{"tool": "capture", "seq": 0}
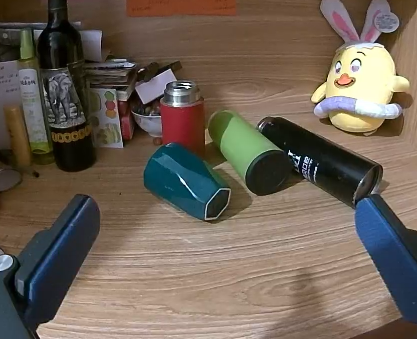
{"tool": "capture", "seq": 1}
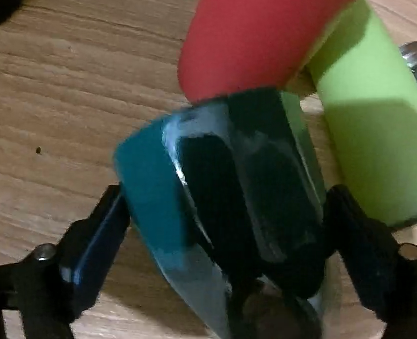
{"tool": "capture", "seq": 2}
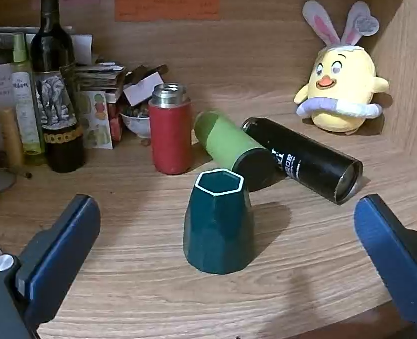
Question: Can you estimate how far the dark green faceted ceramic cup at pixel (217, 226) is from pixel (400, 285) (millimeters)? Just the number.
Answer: 207

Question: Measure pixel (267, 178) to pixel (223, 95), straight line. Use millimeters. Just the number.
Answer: 281

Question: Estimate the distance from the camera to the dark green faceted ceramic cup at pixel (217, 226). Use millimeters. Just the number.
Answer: 276

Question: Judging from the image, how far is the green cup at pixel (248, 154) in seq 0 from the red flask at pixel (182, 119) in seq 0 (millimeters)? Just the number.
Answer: 99

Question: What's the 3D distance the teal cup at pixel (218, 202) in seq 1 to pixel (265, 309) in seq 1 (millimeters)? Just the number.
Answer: 38

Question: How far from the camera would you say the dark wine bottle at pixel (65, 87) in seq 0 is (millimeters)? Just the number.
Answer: 383

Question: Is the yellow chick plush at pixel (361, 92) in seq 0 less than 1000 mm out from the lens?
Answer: Yes.

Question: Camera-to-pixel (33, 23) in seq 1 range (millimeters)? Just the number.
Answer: 155

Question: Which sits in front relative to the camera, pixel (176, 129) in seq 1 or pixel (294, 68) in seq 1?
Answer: pixel (176, 129) in seq 1

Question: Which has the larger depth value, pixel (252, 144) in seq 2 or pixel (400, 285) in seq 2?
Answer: pixel (252, 144) in seq 2

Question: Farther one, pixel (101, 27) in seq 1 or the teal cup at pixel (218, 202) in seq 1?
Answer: pixel (101, 27) in seq 1

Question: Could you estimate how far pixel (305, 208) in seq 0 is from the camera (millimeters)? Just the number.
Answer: 378

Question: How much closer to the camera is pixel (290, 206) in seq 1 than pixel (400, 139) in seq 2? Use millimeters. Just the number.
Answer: 426

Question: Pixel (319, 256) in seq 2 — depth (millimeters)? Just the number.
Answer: 313

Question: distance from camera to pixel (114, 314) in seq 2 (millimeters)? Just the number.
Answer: 250

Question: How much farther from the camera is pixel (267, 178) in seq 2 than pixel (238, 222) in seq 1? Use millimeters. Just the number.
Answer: 345

